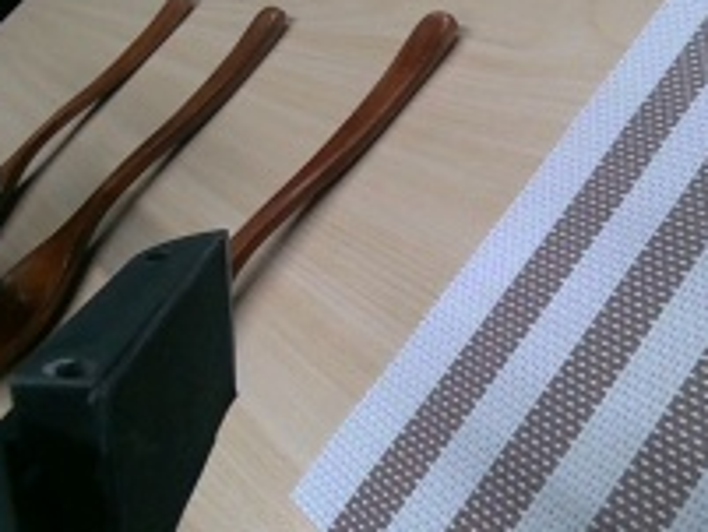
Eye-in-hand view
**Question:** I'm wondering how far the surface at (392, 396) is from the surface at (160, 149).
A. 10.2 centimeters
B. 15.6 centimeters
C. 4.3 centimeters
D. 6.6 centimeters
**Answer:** B. 15.6 centimeters

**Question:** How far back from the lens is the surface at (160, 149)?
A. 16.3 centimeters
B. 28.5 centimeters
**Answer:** B. 28.5 centimeters

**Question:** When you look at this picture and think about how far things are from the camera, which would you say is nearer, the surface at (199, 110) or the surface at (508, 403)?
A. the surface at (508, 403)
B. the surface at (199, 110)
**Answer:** A. the surface at (508, 403)

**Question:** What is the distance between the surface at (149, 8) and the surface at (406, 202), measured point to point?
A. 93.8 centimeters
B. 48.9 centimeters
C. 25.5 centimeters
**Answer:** C. 25.5 centimeters

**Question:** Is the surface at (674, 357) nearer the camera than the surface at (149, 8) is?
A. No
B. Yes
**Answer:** B. Yes

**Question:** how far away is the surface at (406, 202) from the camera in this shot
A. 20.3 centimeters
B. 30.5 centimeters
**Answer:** A. 20.3 centimeters

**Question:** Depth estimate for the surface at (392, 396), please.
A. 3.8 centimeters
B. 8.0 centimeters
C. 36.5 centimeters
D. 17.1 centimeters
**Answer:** D. 17.1 centimeters

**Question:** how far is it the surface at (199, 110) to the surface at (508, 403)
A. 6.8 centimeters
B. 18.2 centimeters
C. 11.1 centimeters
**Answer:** B. 18.2 centimeters

